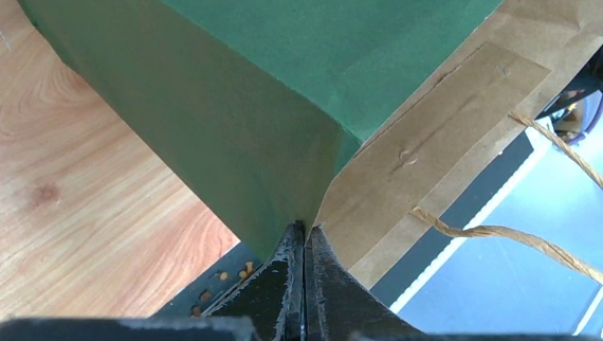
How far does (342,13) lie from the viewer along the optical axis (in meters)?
0.109

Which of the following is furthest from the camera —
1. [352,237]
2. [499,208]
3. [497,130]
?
[499,208]

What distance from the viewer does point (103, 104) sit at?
0.318m

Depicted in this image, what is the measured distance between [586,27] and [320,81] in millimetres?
213

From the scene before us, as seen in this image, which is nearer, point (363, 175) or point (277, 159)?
point (277, 159)

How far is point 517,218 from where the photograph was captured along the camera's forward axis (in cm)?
53.1

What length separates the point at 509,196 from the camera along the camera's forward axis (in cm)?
52.2

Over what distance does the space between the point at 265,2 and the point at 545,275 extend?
1.881 ft

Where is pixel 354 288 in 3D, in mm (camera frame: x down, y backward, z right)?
(24, -92, 11)

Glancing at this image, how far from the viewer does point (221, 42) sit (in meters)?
0.110

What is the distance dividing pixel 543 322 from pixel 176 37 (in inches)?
23.62

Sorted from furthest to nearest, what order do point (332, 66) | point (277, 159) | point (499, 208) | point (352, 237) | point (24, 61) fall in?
point (499, 208) > point (24, 61) > point (352, 237) > point (277, 159) > point (332, 66)

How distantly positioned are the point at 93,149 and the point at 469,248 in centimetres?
38.4

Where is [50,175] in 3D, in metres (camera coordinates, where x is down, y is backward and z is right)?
(0.003, -0.304, -0.167)

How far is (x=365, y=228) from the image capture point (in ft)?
0.687

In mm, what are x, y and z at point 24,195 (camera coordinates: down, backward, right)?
(16, -298, -180)

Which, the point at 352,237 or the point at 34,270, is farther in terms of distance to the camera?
the point at 34,270

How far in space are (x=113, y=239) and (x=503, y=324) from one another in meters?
0.442

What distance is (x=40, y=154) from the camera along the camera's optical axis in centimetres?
30.1

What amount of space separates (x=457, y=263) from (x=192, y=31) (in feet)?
1.440

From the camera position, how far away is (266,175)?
0.136 metres

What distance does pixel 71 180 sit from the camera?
12.22 inches

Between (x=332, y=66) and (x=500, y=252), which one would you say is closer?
(x=332, y=66)
